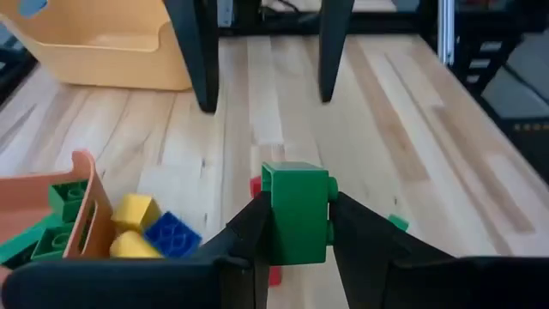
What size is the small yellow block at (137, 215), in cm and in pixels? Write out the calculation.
Physical size ≈ 3.7 cm
Edges: (123, 199), (147, 227)
Size in the image = √((147 − 123)² + (227 − 199)²) = 37 px
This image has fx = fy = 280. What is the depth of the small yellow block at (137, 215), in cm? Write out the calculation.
Depth = focal length × physical size ÷ size in the image = 280 × 3.7 ÷ 37 = 28.0 cm
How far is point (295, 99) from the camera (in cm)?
43.5
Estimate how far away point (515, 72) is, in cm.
196.8
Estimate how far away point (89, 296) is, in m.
0.036
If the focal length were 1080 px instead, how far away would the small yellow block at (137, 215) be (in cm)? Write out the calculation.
Depth = focal length × physical size ÷ size in the image = 1080 × 3.7 ÷ 37 = 108.0 cm
